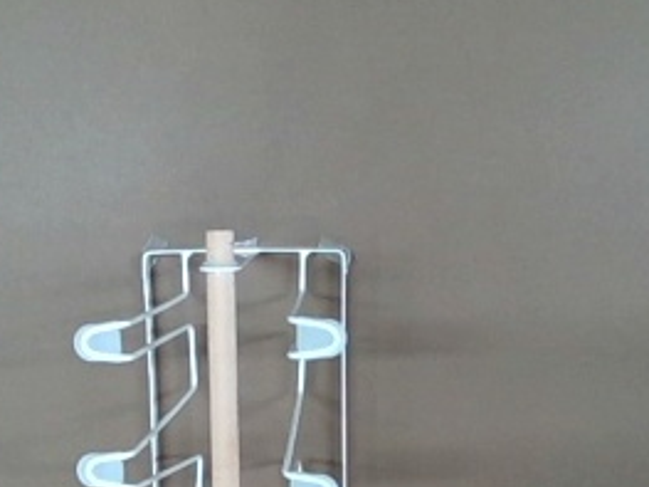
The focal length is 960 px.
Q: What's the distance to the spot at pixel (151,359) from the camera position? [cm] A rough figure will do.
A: That's 63 cm.
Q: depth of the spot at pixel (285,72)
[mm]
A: Roughly 627 mm from the viewpoint.
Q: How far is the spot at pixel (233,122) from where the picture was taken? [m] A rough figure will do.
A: I'd say 0.63 m.
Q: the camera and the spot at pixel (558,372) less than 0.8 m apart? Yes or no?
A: Yes
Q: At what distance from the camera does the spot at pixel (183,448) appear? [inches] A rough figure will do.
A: I'd estimate 25 in.
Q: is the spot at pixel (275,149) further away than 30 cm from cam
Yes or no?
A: Yes
